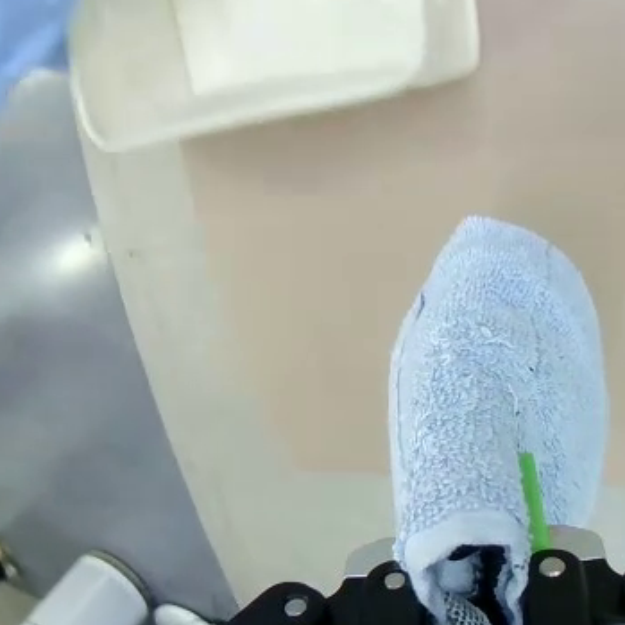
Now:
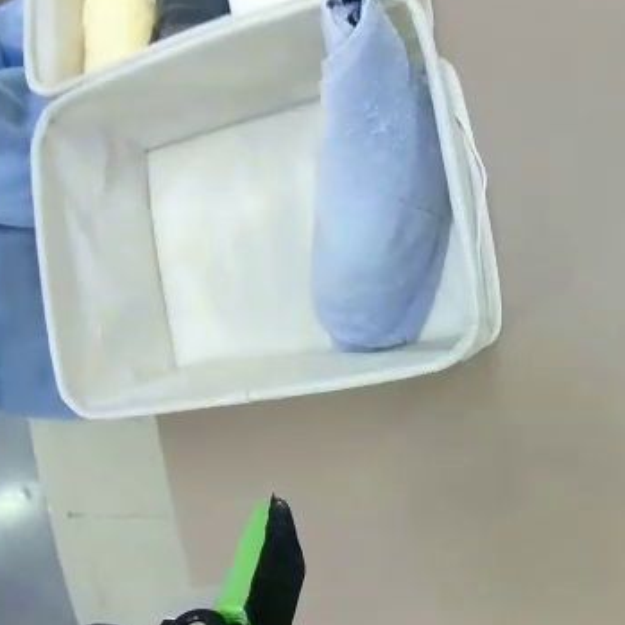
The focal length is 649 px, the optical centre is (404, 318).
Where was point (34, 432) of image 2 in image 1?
[93, 181]
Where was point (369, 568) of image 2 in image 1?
[363, 274]
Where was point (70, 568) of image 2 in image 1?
[131, 307]
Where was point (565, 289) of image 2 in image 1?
[539, 25]
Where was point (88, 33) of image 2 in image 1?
out of view
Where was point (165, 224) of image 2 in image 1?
out of view
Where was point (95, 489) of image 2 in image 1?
[152, 229]
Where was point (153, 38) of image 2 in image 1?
out of view
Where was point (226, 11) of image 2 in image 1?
out of view
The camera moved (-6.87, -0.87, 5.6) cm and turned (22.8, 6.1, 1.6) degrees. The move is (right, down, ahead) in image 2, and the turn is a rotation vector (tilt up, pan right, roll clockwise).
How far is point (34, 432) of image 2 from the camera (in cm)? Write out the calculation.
Same point in image 1: (93, 181)
Lens distortion: too large to triangulate
Depth ~ 160.5 cm
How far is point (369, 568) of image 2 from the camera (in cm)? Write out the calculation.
Same point in image 1: (363, 274)
Lens distortion: too large to triangulate
Depth ~ 49.6 cm
